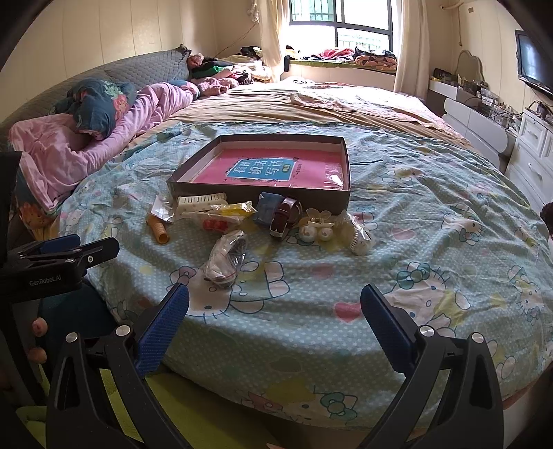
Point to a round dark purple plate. I don't see a round dark purple plate.
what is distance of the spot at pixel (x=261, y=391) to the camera approx. 15.9 centimeters
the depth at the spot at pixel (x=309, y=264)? approx. 22.6 centimeters
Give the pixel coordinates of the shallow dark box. (x=242, y=193)
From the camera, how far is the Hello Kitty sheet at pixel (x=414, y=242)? approx. 23.9 centimeters
